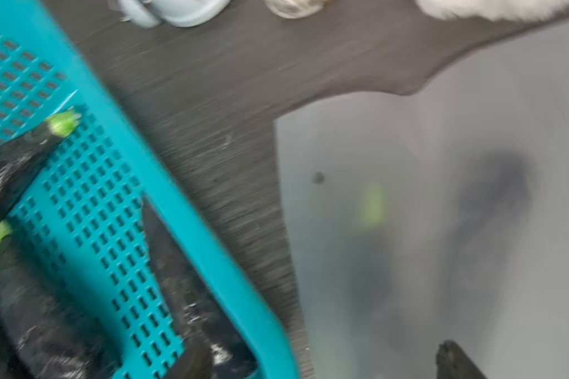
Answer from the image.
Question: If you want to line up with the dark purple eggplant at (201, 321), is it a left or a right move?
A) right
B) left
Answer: B)

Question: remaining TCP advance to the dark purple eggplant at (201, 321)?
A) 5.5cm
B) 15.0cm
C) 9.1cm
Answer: C)

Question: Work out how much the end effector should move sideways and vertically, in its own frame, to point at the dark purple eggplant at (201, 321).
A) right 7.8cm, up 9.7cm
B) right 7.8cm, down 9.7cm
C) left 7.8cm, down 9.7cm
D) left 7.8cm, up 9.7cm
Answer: C)

